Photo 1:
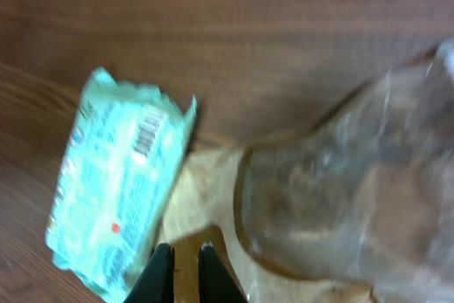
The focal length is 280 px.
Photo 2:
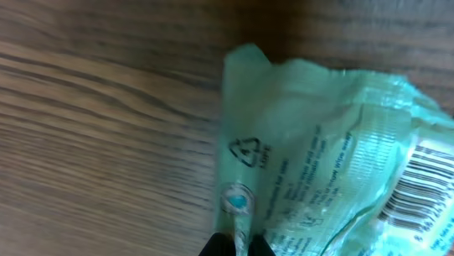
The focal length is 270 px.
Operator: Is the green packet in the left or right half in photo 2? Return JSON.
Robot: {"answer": "right"}
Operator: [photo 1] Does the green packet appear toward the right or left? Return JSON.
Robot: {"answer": "left"}
